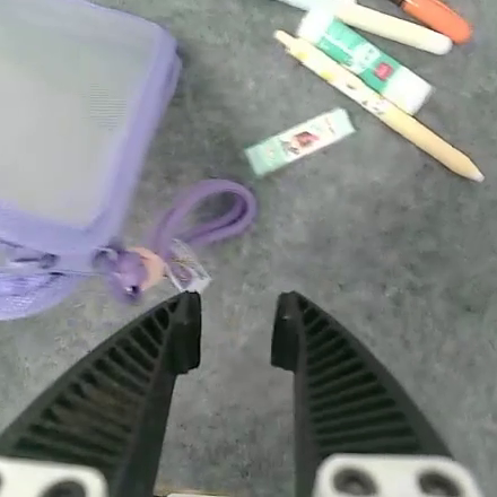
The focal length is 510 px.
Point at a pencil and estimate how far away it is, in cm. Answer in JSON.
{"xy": [382, 107], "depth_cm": 28.7}
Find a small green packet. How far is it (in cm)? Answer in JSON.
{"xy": [301, 141], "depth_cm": 28.7}
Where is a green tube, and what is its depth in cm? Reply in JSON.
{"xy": [360, 59], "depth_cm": 28.5}
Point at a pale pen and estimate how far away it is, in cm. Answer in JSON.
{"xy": [329, 2], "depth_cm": 29.1}
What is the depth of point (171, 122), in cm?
28.8
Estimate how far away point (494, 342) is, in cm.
27.7
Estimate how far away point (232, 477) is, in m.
0.27
